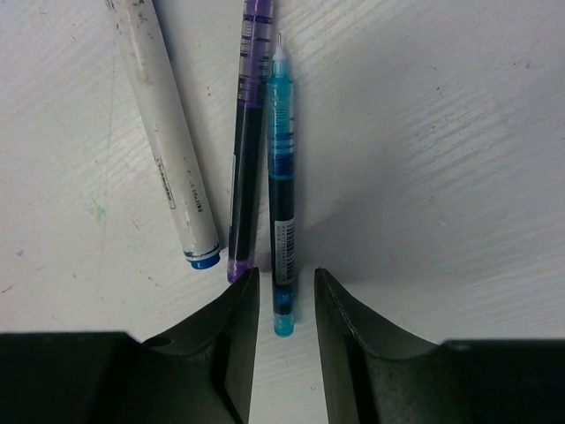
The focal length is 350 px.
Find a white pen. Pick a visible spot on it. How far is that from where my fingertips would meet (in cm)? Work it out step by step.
Where the fingertips would meet: at (286, 259), depth ≈ 14.9 cm
White pen: at (136, 24), depth ≈ 11.2 cm
Ahead = object depth − fingertip depth = 11.2 − 14.9 = -3.7 cm
Right of the fingertips ≈ -4.9 cm
Down from the fingertips ≈ -8.1 cm
Total distance = √(ahead² + right² + down²) = √((-3.7)² + (-4.9)² + (-8.1)²) = 10.2 cm
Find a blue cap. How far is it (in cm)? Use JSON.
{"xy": [283, 321], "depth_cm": 15.5}
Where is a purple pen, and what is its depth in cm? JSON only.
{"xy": [253, 55], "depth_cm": 11.4}
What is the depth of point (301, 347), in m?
0.169
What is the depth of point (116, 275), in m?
0.174
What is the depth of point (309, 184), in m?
0.134
